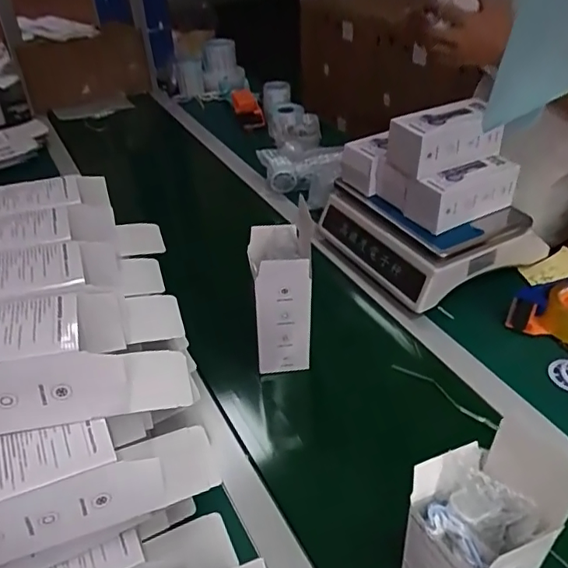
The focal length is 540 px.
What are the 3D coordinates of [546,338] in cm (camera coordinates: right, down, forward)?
(37.9, 7.9, 78.6)

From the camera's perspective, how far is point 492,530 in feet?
1.392

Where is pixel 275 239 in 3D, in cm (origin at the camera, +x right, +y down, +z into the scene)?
(-1.1, -5.8, 70.0)

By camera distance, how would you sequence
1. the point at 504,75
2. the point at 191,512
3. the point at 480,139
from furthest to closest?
the point at 480,139
the point at 191,512
the point at 504,75

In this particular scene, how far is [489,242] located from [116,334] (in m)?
0.576

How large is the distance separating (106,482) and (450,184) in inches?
23.64

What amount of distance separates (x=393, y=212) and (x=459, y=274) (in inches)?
5.81

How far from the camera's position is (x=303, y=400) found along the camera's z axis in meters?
1.014

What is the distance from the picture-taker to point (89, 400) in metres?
0.438

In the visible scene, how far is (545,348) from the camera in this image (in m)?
0.788

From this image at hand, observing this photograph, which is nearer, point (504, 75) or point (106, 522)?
point (504, 75)

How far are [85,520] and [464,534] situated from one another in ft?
0.971

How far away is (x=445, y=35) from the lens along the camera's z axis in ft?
2.748

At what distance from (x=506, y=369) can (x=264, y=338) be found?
36.8 centimetres

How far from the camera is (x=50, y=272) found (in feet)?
1.654

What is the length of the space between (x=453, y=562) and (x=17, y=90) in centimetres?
157.5

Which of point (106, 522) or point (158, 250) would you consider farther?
point (158, 250)

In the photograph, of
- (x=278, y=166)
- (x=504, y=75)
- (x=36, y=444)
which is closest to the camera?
(x=504, y=75)

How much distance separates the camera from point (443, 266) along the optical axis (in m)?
0.788

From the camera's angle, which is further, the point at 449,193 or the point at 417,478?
the point at 449,193

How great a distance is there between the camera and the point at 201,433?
1.736ft

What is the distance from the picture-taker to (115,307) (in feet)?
1.606

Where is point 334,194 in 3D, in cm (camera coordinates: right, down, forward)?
(8.6, -15.3, 93.4)
